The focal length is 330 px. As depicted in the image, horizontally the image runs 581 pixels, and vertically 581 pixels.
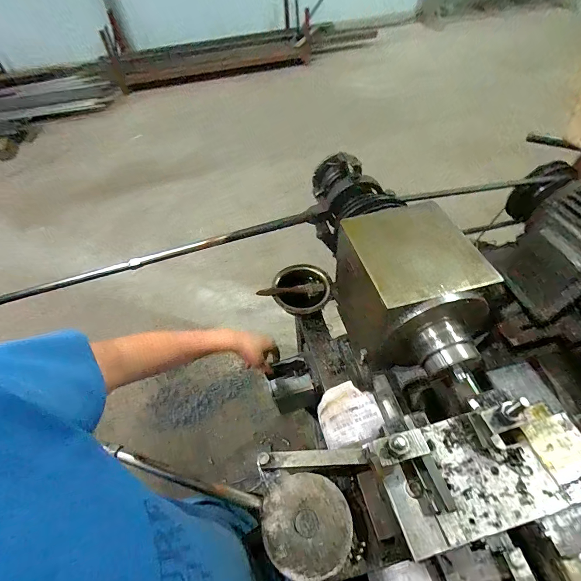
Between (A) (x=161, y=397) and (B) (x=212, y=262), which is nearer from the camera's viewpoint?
(A) (x=161, y=397)

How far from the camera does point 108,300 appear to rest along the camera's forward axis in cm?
183.2

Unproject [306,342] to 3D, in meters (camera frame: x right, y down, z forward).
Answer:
(0.035, 0.118, 0.751)

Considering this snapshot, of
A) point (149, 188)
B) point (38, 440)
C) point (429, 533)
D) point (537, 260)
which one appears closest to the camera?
point (38, 440)

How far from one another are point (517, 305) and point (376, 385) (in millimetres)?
326

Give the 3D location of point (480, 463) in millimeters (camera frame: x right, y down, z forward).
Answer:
(213, 194, 374)

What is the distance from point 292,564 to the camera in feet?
1.153

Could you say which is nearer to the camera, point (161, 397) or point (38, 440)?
point (38, 440)

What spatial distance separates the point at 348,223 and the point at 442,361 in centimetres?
23.3

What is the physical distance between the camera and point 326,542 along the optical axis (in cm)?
36.0

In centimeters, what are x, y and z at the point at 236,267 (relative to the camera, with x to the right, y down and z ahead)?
(-29.4, -12.6, 183.2)

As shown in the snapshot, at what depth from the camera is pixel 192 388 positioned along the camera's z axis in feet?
4.761

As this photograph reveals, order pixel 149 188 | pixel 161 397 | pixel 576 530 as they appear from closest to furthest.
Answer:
pixel 576 530
pixel 161 397
pixel 149 188

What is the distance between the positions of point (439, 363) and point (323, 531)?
233mm

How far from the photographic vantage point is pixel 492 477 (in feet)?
1.197

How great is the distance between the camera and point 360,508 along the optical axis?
0.398m

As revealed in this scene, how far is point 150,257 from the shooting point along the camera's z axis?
629mm

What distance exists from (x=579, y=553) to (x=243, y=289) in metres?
1.579

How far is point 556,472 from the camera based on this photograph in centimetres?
39.8

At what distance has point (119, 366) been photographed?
1.453 feet

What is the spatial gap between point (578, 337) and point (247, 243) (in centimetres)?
150.3

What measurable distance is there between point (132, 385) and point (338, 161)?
127.5 cm

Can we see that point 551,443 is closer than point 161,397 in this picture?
Yes
